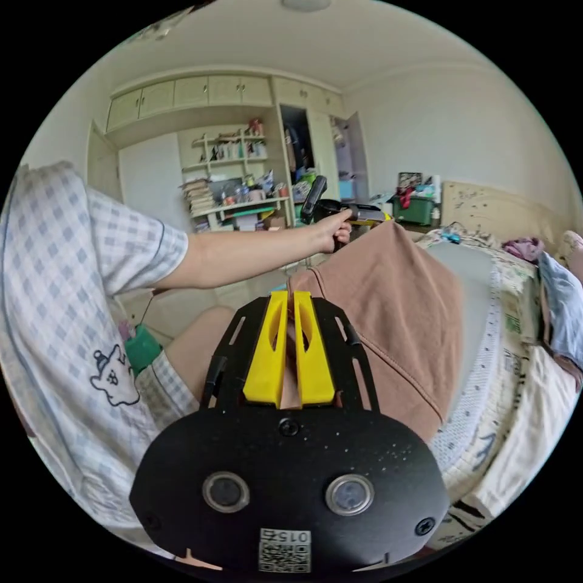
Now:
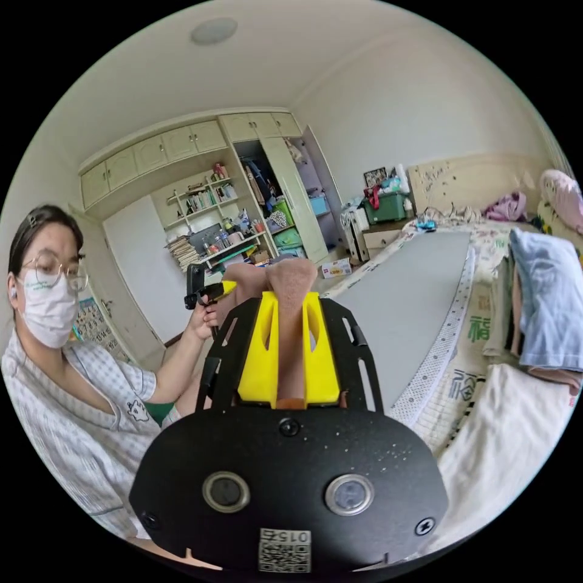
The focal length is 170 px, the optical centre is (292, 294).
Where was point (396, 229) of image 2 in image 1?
[420, 232]
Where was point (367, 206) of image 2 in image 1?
[395, 202]
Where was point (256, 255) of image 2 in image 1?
[272, 219]
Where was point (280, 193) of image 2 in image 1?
[312, 165]
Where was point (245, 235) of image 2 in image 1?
[267, 195]
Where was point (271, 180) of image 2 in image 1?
[306, 150]
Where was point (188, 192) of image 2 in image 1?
[218, 139]
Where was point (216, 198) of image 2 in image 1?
[245, 152]
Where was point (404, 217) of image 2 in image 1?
[428, 224]
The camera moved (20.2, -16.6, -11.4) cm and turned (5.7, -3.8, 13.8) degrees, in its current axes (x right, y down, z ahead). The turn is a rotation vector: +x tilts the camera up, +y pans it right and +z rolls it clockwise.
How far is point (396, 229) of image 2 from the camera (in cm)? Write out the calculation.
Match in image 1: (420, 232)
Lens distortion: too large to triangulate
Depth ≈ 170.2 cm
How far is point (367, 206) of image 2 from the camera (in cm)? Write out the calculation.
Match in image 1: (395, 202)
Lens distortion: too large to triangulate
Depth ≈ 209.8 cm
